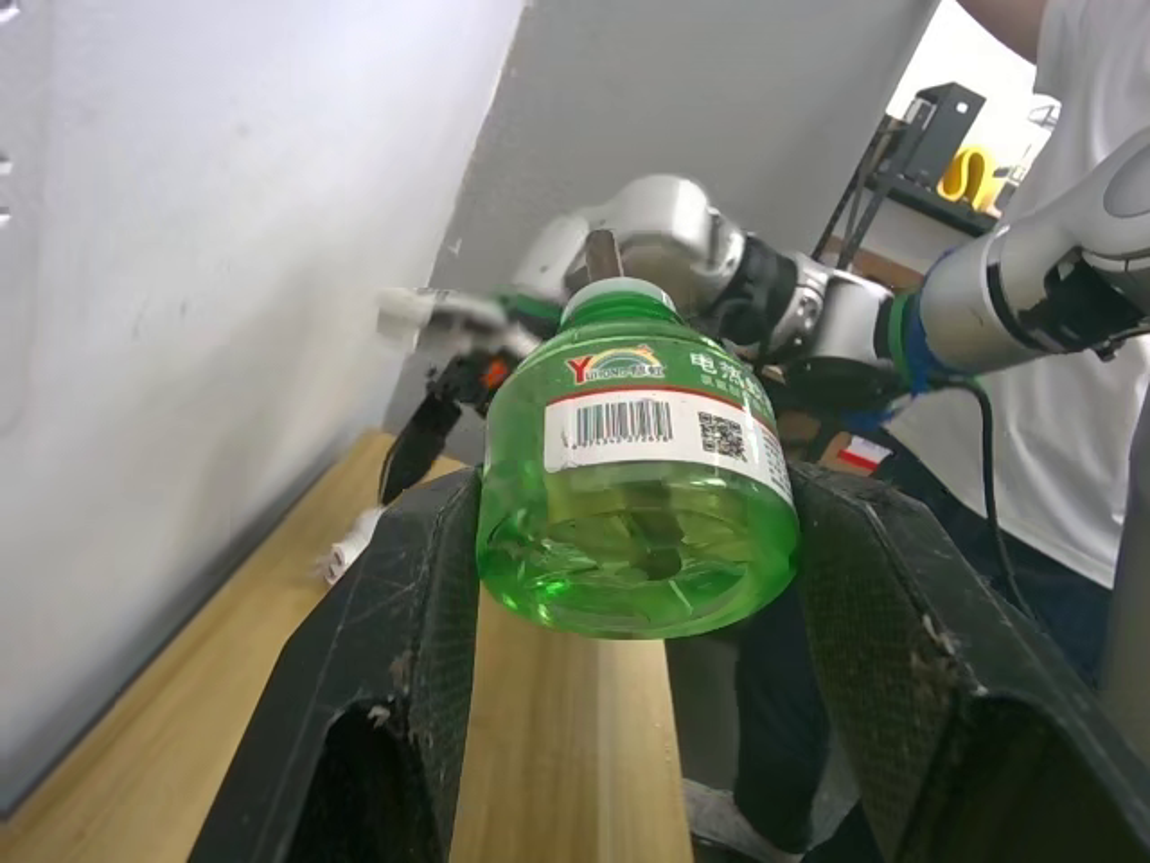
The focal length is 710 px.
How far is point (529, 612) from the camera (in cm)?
10.3
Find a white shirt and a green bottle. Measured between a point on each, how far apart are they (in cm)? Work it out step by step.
White shirt: at (1064, 409), depth ≈ 74.6 cm
Green bottle: at (636, 513), depth ≈ 8.3 cm
Gap in the image plane ≈ 52.4 cm
Depth gap = 74.6 - 8.3 = 66.3 cm
Straight-line distance = √(gap in the image plane² + depth gap²) = √(52.4² + 66.3²) = 84.5 cm
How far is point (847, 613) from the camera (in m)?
0.077
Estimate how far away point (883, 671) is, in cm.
6.9
